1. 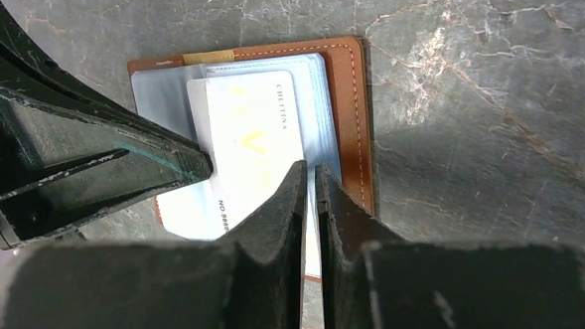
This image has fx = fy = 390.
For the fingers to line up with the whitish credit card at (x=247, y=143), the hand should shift 2.7 centimeters left.
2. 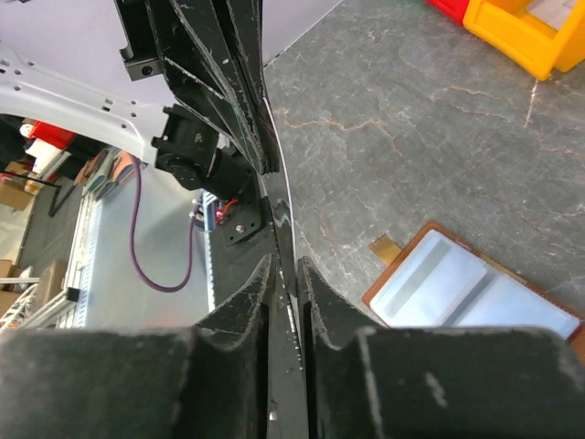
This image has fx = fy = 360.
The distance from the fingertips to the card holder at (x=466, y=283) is 21.2 centimeters.
